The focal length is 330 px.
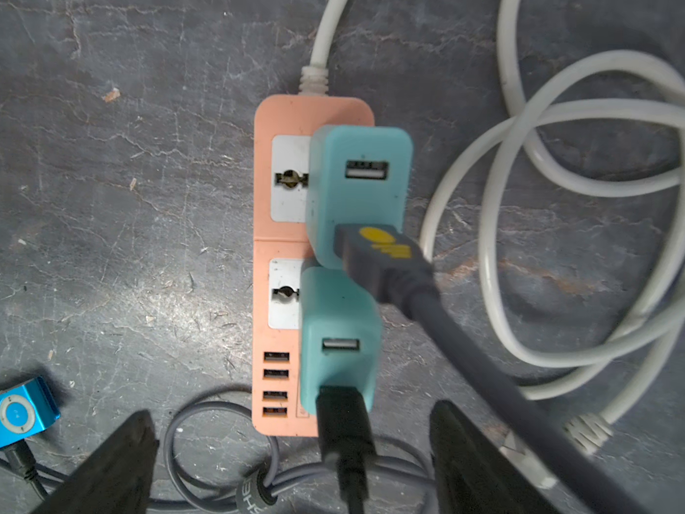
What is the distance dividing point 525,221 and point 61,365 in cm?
27.7

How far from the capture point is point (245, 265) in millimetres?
175

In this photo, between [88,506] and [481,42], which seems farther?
[481,42]

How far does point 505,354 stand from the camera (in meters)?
0.22

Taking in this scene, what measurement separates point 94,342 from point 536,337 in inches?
10.36

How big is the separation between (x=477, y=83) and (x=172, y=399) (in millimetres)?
234

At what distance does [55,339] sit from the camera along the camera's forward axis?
168mm

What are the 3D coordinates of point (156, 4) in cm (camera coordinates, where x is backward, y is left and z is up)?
(-13.2, 8.3, 10.5)

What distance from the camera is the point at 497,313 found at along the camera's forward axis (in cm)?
18.0

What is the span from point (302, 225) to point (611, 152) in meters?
0.16

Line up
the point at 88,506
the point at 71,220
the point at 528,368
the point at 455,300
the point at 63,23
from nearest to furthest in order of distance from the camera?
the point at 88,506 → the point at 63,23 → the point at 71,220 → the point at 455,300 → the point at 528,368

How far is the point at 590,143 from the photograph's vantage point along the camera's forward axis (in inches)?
7.40

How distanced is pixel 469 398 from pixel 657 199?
14.2 cm

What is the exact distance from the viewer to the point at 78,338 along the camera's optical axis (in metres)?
0.17

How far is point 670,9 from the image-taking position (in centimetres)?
17.4

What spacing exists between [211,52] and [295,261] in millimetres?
98

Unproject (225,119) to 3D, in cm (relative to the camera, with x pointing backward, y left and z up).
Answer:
(-15.1, 5.7, 6.2)

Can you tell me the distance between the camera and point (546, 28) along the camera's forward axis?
6.55 inches

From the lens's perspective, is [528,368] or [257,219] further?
[528,368]

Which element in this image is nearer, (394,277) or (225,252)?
(394,277)

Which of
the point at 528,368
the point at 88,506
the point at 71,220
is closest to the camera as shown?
the point at 88,506

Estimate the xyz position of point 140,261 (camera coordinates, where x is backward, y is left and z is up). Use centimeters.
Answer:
(-16.4, 11.1, -0.2)

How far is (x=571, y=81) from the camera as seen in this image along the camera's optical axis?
16.0 centimetres
